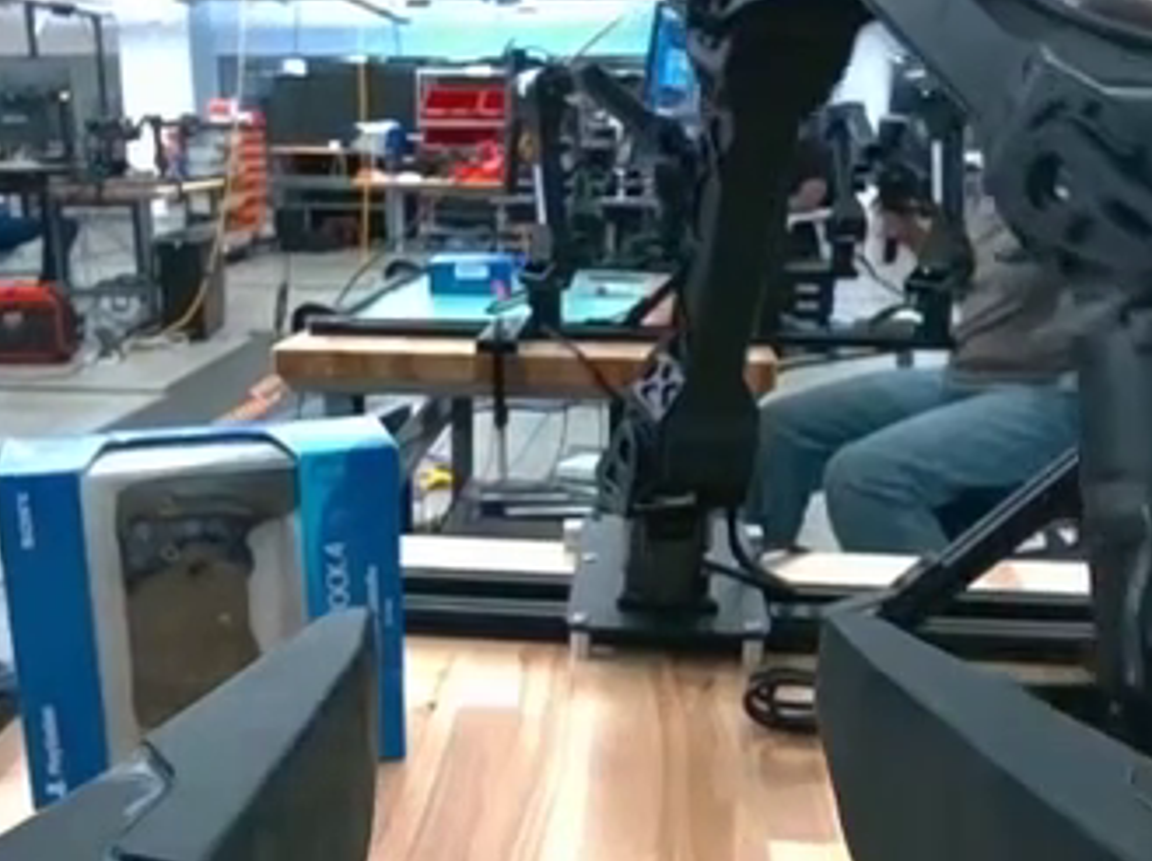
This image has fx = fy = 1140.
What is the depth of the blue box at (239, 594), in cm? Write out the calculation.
True span ≈ 17.3 cm
Endpoints: (12, 624), (397, 574)
Apparent span = √((397 - 12)² + (624 - 574)²) = 388 px
Distance = focal length · true span / apparent span = 1140 · 17.3 / 388 = 50.8 cm
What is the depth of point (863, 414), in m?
1.803
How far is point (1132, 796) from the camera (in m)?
0.071
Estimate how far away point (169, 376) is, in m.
4.387
